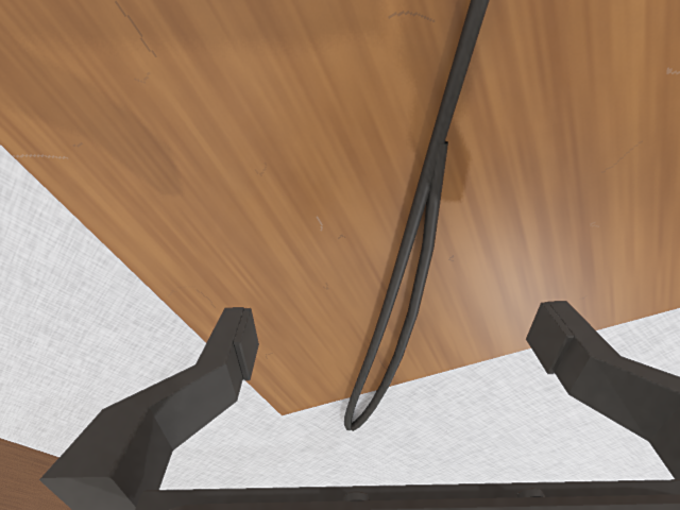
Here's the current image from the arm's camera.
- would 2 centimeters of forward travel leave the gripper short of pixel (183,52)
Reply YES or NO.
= YES.
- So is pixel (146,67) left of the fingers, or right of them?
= left
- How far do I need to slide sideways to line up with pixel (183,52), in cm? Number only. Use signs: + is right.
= -7.2
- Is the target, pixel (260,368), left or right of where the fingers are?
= left
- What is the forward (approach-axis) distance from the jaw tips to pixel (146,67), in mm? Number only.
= 45
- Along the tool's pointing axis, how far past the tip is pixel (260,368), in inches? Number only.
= 1.8
